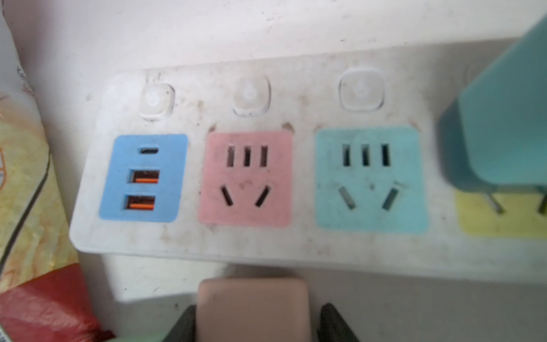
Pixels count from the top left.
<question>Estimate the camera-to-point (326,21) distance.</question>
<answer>14.0 centimeters</answer>
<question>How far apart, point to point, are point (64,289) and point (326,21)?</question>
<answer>18.0 centimeters</answer>
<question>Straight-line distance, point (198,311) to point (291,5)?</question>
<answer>15.7 centimeters</answer>
